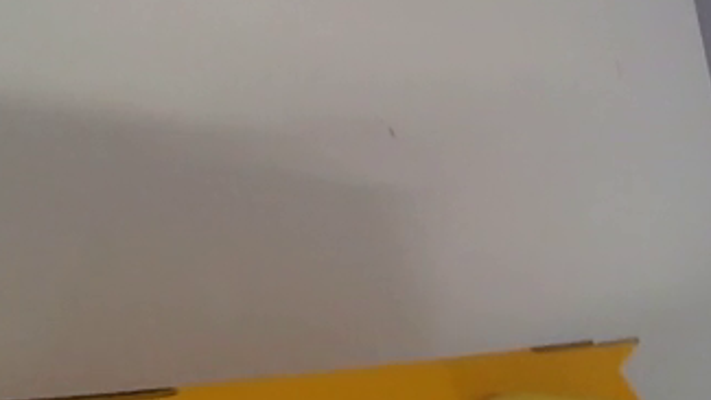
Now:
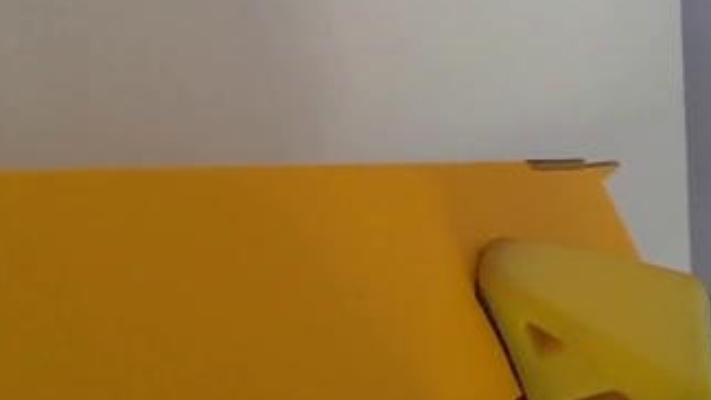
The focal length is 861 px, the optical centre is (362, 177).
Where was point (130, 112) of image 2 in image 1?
[283, 302]
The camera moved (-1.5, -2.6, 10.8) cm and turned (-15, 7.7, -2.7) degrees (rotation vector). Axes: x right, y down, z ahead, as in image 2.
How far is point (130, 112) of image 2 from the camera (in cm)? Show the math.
Same point in image 1: (283, 302)
Lens distortion: small
With the camera's turn undone = (283, 302) rotated by (15, -7.7, 2.7) degrees = (163, 68)
Parallax in y = 68 - 112 = -44 px
Pixels from centre = 68 - 177 = -109 px
Depth = (focal length * move down - pixels from centre * move ahead) / parallax = (861 * (-2.6) - (-109) * 10.8) / (-44) = (-2238.6 - (-1177.2)) / (-44) = -1061.4 / (-44) = 24.1 cm
